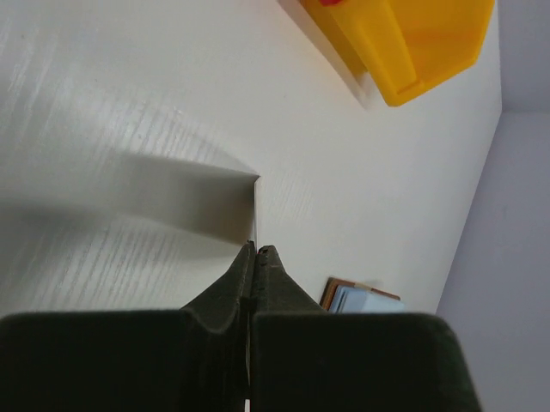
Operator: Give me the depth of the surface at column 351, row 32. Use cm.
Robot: Approximately 19.9 cm.
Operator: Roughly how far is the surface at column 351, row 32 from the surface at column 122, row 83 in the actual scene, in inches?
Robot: Approximately 5.4 in.
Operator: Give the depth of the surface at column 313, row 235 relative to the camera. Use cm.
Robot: Approximately 28.1 cm.
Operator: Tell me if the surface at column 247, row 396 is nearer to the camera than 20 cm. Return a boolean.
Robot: True
